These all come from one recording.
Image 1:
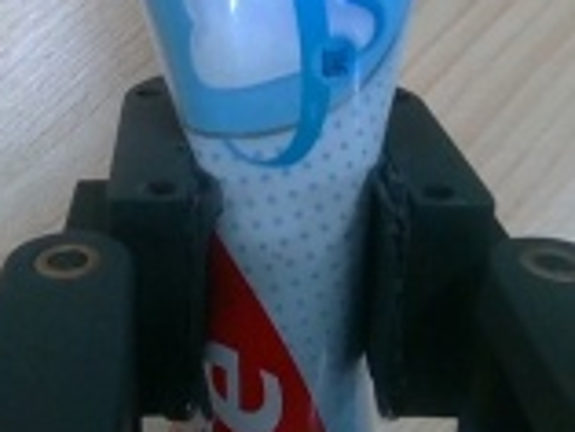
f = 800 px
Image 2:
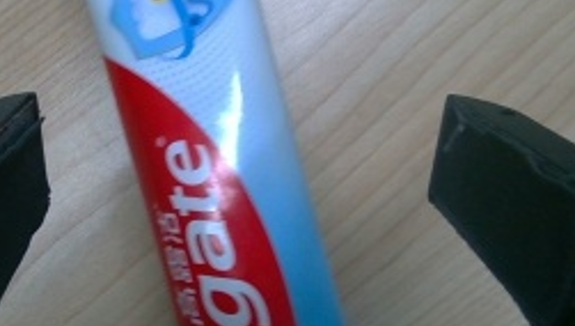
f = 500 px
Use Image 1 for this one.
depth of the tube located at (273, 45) About 74 mm.
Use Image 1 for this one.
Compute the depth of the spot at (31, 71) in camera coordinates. The camera is 163 mm from the spot at (31, 71).
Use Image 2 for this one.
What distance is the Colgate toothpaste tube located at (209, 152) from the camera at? 112 mm, roughly.
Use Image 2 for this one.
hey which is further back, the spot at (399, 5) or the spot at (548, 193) The farther one is the spot at (399, 5).
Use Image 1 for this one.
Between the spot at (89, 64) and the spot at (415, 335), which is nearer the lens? Going with the spot at (415, 335).
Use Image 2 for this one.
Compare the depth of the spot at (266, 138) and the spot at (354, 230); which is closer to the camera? The spot at (266, 138) is closer.
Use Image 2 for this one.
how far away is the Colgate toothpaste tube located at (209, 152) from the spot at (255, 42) 32 mm
